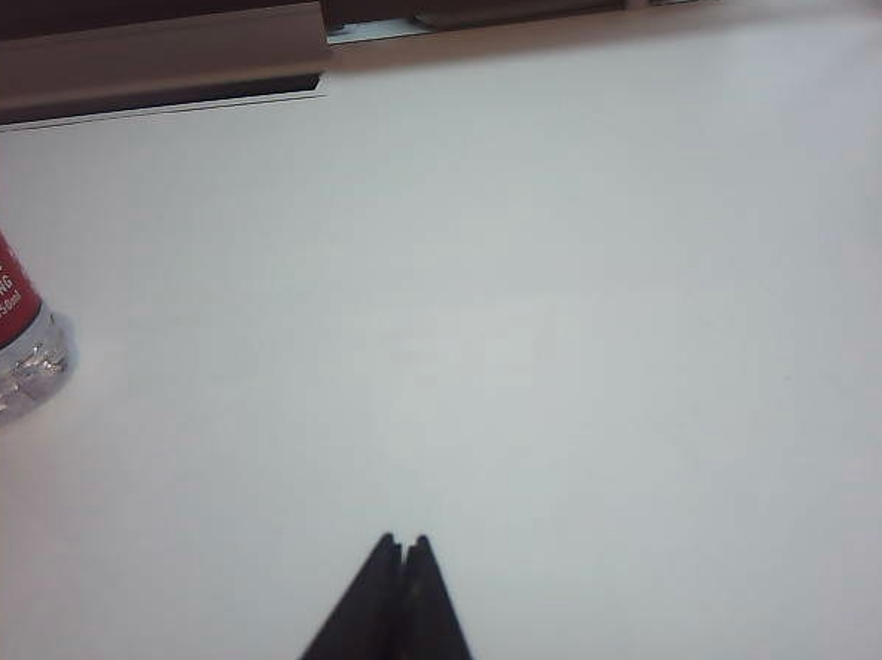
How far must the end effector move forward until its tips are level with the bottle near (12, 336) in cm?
18.9
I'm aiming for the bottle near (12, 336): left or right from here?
left
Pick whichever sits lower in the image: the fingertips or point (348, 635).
point (348, 635)
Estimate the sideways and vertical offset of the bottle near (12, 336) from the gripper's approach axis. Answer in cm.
20.4 left / 9.4 down
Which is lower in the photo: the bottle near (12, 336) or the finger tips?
the finger tips
